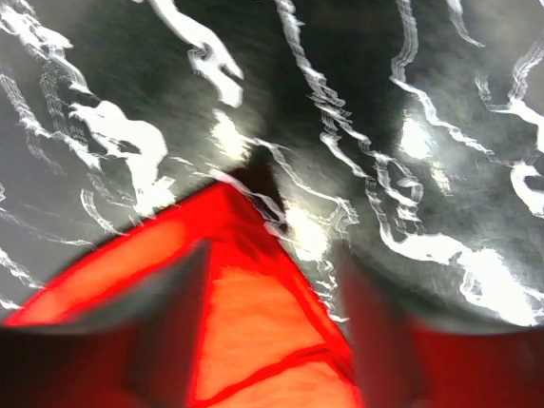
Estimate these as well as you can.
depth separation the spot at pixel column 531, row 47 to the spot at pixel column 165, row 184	2.1 inches
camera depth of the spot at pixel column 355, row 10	4.8 inches
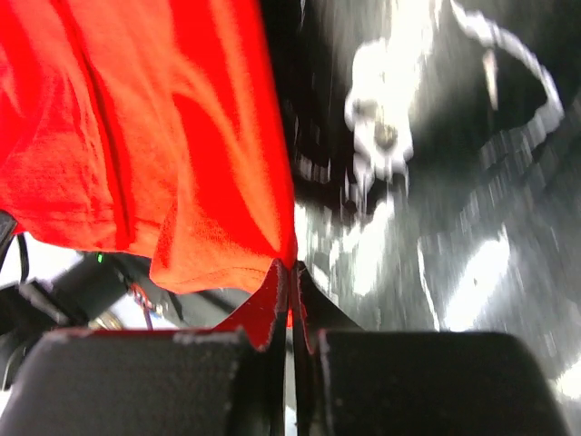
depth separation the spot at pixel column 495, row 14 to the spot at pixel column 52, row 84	5.2 inches
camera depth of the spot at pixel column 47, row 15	7.1 inches
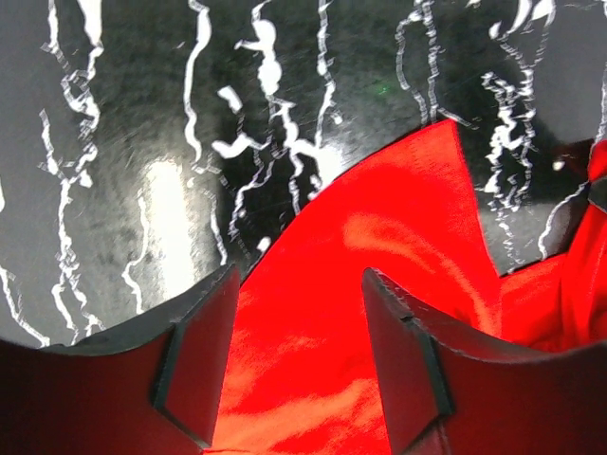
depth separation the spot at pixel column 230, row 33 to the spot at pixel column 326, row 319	1.5 inches
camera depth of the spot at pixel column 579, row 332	7.9 inches
